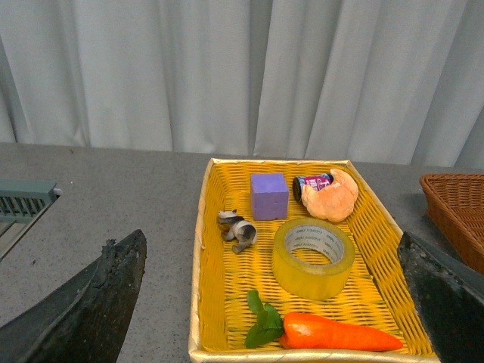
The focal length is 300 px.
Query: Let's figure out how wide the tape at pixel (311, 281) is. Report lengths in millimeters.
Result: roughly 99 millimeters
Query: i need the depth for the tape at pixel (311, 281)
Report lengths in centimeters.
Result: roughly 37.6 centimeters
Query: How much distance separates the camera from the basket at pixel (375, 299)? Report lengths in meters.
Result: roughly 0.399 meters
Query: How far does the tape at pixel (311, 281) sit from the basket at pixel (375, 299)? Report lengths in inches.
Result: roughly 3.9 inches
